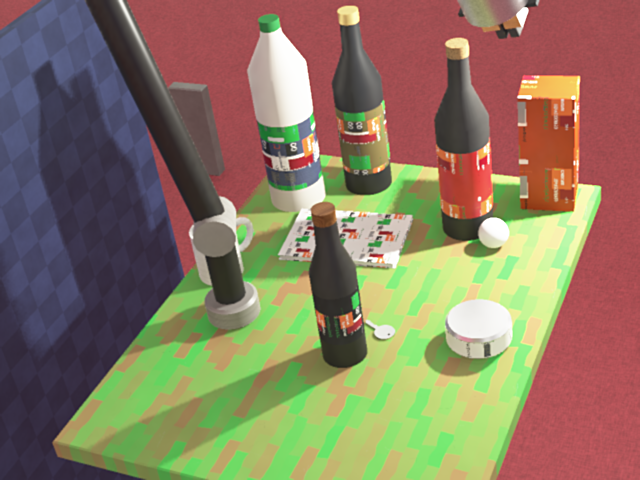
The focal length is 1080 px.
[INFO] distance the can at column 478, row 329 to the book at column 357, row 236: 0.31 metres.
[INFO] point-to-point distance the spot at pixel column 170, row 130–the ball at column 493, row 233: 0.50 metres.
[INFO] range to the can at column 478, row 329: 1.38 metres.
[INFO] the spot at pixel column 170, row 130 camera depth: 1.33 metres.
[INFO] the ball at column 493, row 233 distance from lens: 1.54 metres.
